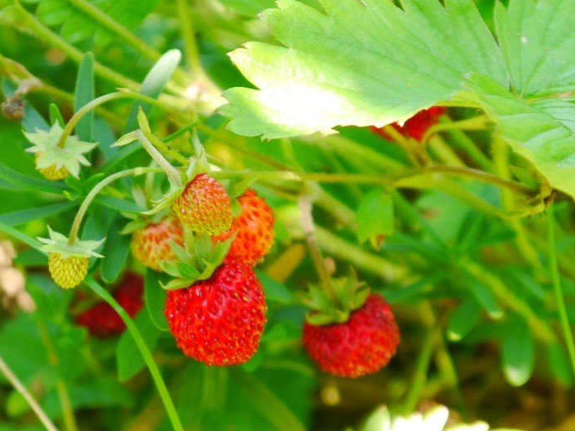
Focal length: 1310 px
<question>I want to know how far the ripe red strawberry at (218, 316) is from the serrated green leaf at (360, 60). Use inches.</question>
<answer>Approximately 1.6 in.</answer>
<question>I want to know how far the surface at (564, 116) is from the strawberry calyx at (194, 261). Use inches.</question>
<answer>Approximately 2.1 in.</answer>
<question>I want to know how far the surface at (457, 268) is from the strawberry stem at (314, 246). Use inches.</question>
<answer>Approximately 1.3 in.</answer>
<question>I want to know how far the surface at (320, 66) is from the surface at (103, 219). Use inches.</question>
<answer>Approximately 1.5 in.</answer>
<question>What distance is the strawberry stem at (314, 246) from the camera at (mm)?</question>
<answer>Approximately 200 mm.</answer>
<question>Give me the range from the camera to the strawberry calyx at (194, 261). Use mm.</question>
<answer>Approximately 182 mm.</answer>
